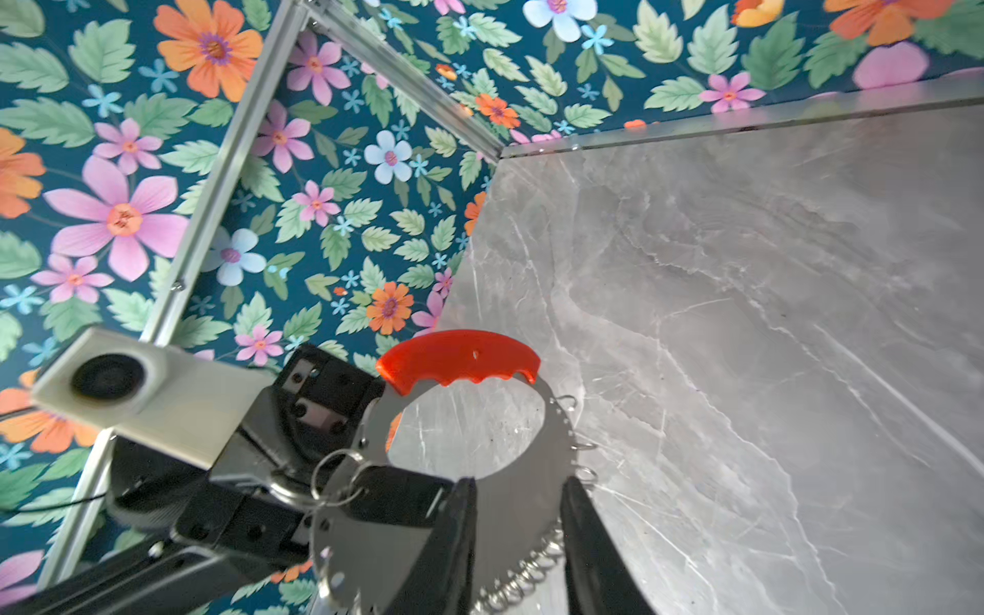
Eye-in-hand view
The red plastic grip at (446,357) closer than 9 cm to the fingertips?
yes
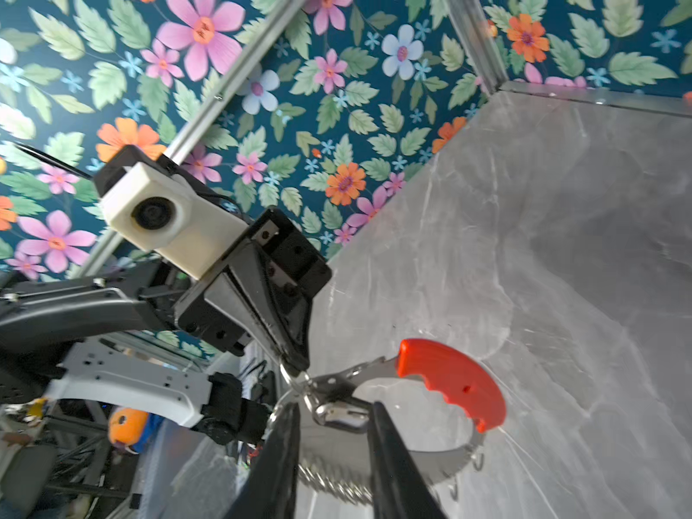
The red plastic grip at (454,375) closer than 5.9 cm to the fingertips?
no
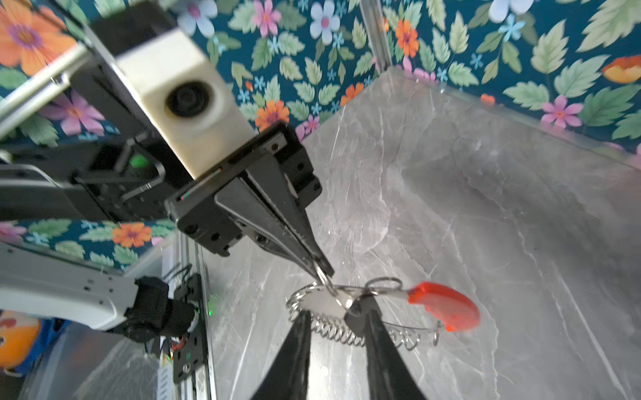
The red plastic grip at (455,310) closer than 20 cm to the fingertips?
yes
